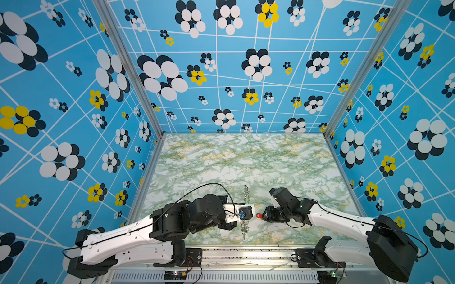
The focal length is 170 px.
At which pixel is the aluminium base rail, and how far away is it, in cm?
(230, 264), 73.7 cm
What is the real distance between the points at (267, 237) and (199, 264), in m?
0.318
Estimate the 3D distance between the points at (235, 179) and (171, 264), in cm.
49.3
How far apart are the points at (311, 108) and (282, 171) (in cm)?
44.5
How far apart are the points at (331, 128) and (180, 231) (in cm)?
116.0
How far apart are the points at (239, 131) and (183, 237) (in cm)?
90.8
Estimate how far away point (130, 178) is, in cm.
93.1
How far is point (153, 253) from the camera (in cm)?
59.9
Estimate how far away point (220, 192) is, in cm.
94.8
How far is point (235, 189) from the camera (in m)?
0.965
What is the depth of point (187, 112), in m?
1.139
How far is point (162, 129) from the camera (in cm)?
124.3
